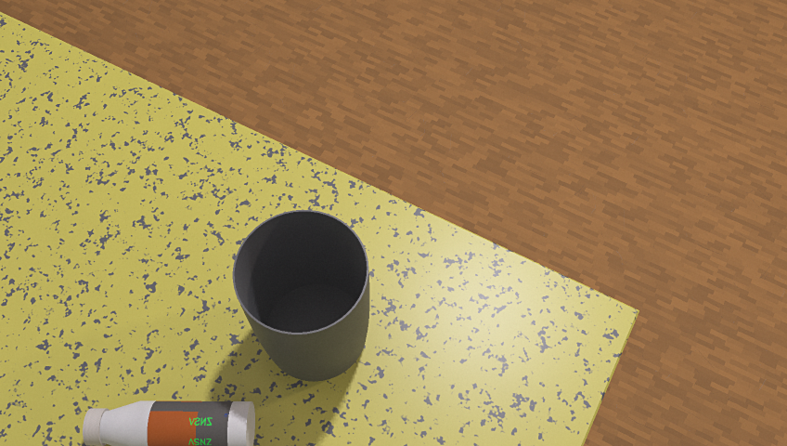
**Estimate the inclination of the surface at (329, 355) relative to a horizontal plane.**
89°.

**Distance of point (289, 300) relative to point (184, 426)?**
15 centimeters.

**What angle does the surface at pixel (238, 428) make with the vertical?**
75°.

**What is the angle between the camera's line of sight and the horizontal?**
63°.

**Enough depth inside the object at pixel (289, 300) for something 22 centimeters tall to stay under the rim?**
No.

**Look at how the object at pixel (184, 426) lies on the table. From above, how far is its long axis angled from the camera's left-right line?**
0°.

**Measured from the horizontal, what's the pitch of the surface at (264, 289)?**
87°.

